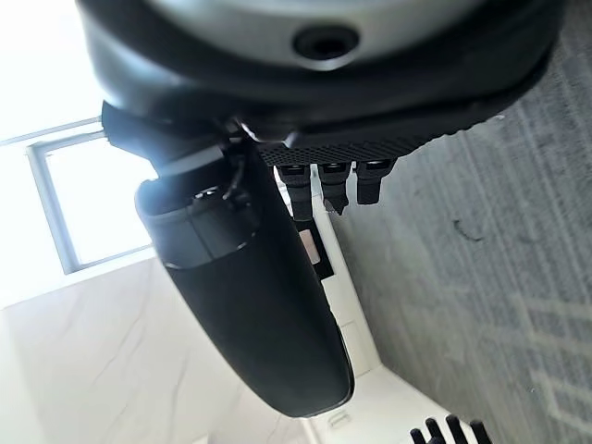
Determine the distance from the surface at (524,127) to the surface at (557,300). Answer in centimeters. 48.5
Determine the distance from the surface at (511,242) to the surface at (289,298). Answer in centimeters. 102.7
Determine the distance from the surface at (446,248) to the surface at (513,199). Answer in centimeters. 36.7
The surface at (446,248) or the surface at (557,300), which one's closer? surface at (557,300)
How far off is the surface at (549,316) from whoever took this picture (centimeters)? 81.2
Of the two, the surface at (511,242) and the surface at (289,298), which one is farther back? surface at (511,242)
